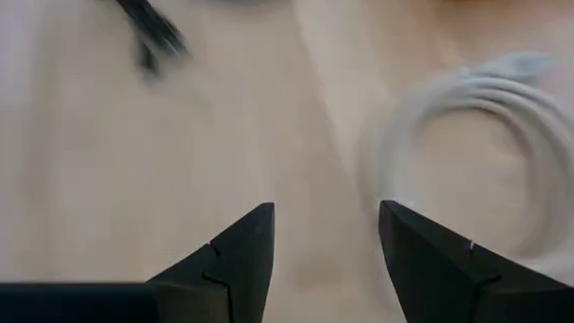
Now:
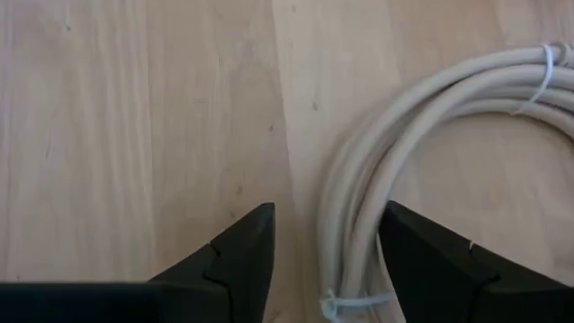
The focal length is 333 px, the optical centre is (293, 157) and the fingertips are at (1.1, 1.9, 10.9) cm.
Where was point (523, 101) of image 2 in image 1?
[466, 98]
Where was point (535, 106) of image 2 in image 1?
[474, 100]
